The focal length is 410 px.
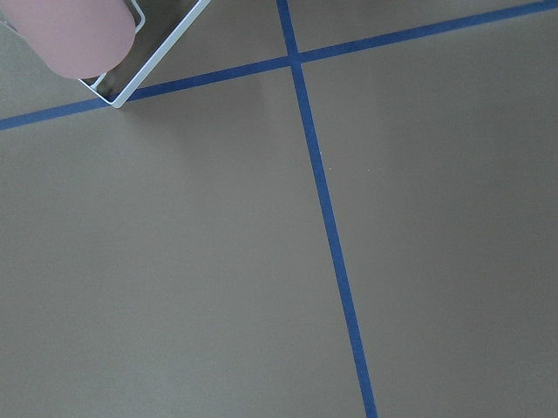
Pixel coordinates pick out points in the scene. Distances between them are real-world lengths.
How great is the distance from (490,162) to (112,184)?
13.67 inches

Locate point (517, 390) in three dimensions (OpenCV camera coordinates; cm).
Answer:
(21.4, 16.2, 36.3)

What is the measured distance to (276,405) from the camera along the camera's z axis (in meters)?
0.368

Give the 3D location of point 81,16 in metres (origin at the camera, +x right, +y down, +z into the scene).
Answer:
(-0.134, -0.132, 0.274)

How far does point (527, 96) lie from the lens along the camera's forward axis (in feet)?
1.212

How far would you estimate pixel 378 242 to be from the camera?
1.212ft

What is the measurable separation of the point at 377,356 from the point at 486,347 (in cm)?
9.8

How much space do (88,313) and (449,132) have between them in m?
0.370

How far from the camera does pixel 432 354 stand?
366 millimetres

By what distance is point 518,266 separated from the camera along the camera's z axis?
0.366m

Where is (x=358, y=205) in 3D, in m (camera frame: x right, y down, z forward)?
(0.072, -0.006, 0.371)

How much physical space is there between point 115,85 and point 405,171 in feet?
0.914

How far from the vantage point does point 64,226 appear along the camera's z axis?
375 millimetres

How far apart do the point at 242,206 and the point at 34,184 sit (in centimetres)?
19.5

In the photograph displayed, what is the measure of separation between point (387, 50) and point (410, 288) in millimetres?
220

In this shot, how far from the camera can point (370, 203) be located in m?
0.370

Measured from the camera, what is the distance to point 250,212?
372 millimetres

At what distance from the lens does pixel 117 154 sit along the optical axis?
1.233 ft
